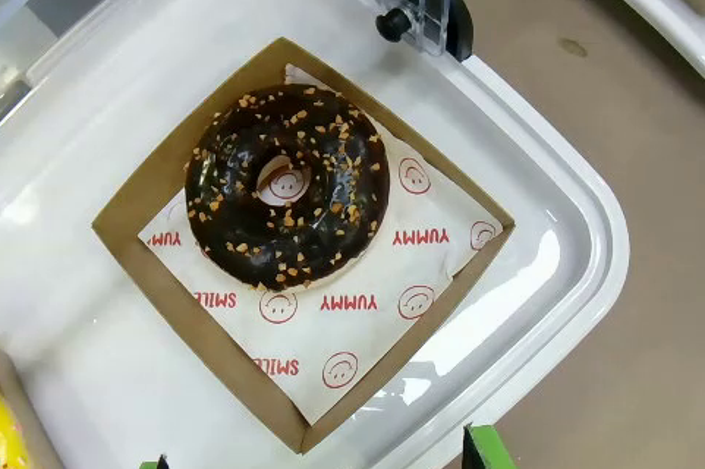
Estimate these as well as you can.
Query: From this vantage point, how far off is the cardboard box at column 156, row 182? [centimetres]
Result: 24.8 centimetres
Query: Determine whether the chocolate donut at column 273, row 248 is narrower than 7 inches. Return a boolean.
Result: True
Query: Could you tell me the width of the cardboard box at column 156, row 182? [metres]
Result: 0.148 metres
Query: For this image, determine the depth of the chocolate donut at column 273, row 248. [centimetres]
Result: 21.7 centimetres
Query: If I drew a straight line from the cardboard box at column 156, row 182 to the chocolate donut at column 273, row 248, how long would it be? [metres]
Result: 0.075 metres
